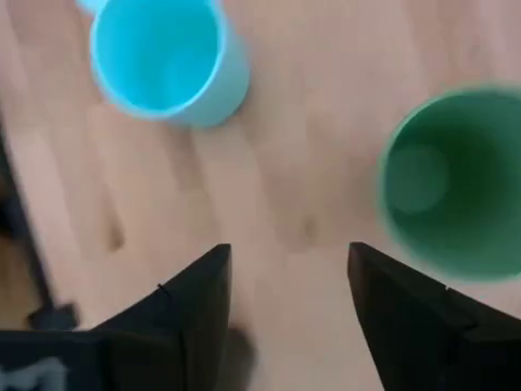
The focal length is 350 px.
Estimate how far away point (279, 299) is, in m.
0.294
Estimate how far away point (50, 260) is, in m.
0.340
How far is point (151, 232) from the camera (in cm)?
31.5
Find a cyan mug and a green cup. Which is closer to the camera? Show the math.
Cyan mug: pixel (167, 54), depth ≈ 26.8 cm
Green cup: pixel (486, 178), depth ≈ 20.4 cm
Depths: 20.4 < 26.8
Answer: green cup
